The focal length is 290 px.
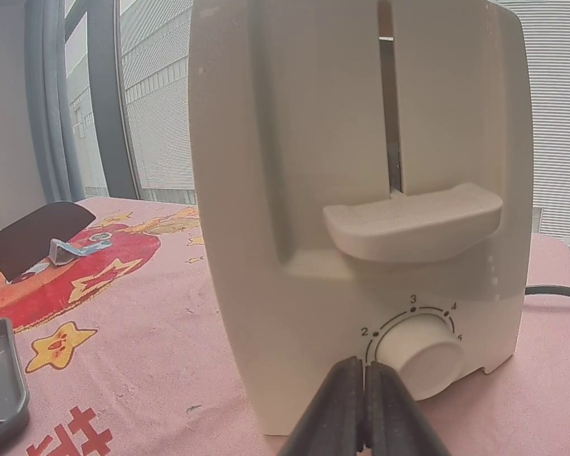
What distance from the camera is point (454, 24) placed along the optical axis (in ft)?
0.223

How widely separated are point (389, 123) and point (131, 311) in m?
0.242

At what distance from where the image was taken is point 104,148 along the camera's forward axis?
5.294 ft

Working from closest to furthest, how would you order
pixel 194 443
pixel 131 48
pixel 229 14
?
pixel 229 14 → pixel 194 443 → pixel 131 48

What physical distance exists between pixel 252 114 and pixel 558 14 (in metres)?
0.599

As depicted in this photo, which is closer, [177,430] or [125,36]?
[177,430]

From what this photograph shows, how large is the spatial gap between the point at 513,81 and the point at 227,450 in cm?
18.1

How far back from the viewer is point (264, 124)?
76 millimetres

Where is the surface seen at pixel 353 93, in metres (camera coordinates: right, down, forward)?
(0.018, -0.037, 0.074)

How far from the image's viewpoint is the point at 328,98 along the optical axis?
2.93 inches

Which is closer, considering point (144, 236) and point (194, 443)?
point (194, 443)

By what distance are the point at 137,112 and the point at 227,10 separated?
5.486 feet

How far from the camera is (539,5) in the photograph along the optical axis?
294mm

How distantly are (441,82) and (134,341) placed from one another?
230 mm

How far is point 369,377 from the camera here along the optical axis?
3.17 inches

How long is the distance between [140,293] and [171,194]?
1242 millimetres

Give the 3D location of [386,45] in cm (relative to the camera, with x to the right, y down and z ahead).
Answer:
(2.7, -5.4, 7.2)

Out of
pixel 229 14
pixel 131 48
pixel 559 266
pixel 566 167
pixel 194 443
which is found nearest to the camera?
pixel 229 14

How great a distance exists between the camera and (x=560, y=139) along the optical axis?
1.141ft

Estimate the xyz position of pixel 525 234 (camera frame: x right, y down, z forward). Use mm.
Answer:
(91, 4, 88)

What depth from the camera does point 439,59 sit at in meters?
0.072

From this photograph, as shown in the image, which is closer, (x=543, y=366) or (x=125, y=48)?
(x=543, y=366)

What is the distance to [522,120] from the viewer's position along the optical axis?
0.075 meters
